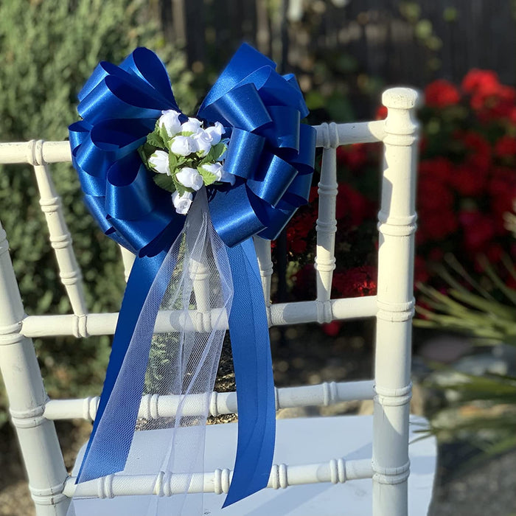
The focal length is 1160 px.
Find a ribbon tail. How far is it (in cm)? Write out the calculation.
Position in the image: (251, 376)
Edges: (247, 241), (253, 491)
Size in the image = √((253 - 247)² + (491 - 241)²) = 250 px
Actual size ≈ 23.0 cm
Distance = focal length · actual size / size in the image = 1160 · 23.0 / 250 = 106.7 cm
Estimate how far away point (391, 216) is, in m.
1.065
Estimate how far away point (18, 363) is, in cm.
113.0
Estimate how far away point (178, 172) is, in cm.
99.3
